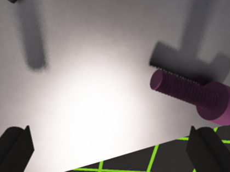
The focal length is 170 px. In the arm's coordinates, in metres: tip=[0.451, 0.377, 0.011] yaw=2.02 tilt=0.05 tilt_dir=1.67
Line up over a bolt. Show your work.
Bolt: at (214, 102)
Spot straight below the gripper: (108, 99)
Offset right in the image ≈ 0.075 m
Offset up in the image ≈ 0.010 m
Image right, in the arm's axes = (cos(yaw), sin(yaw)) = (cos(2.02), sin(2.02)) = (-0.434, 0.901)
Image up, in the arm's axes = (-sin(yaw), cos(yaw)) = (-0.901, -0.434)
Move = offset right · image right + offset up · image up = 0.075 · (-0.434, 0.901) + 0.010 · (-0.901, -0.434) = (-0.042, 0.063) m
Goal = tip + move = (0.451, 0.377) + (-0.042, 0.063) = (0.409, 0.440) m
Length of the move = √((-0.042)² + 0.063²) = 0.076 m
Lined up before moving (within 0.02 m)? 0.076 ≥ 0.02, so no
